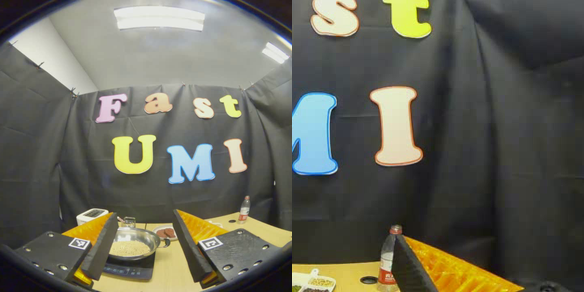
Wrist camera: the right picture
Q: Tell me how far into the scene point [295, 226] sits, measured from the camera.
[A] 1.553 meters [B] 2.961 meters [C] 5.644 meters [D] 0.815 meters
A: [D] 0.815 meters
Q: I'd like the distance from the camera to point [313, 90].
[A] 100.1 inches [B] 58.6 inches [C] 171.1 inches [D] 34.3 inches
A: [D] 34.3 inches
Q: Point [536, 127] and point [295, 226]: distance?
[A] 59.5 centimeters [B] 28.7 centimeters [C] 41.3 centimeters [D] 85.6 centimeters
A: [D] 85.6 centimeters
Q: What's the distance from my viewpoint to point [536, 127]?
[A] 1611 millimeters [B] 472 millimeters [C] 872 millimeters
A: [C] 872 millimeters
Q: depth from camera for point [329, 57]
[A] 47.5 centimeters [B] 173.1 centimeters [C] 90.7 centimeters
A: [C] 90.7 centimeters
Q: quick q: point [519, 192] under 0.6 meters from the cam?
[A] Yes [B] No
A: [B] No
